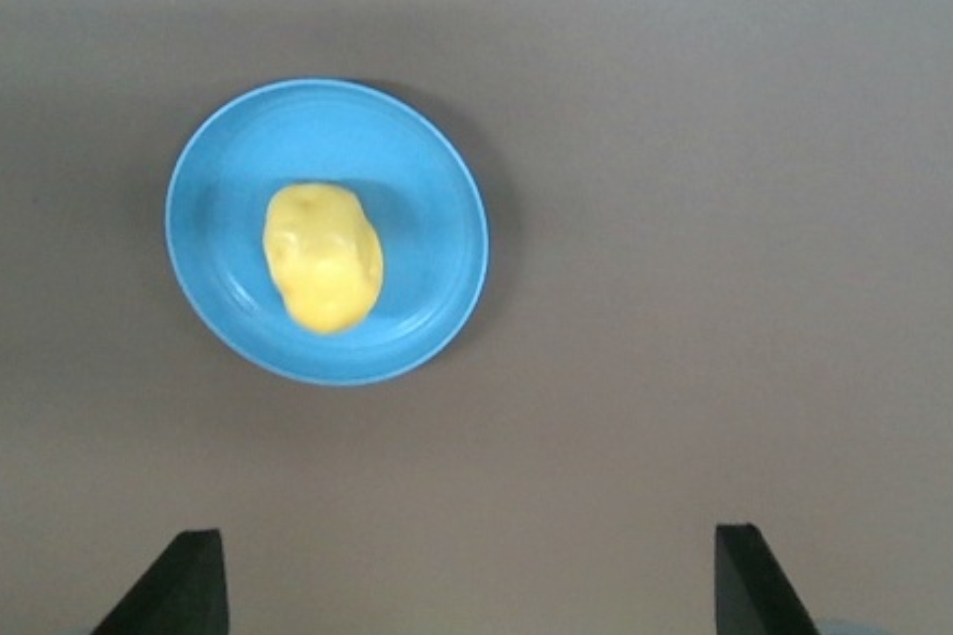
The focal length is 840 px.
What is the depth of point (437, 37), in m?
0.492
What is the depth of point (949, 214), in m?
0.517
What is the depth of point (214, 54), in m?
0.499
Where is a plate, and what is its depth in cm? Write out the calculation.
Position in the image: (340, 132)
Edges: (166, 231), (487, 231)
Span in the image = 487 - 166 = 321 px
Real span ~ 19.9 cm
Depth = focal length * real span / span in the image = 840 * 19.9 / 321 = 52.1 cm
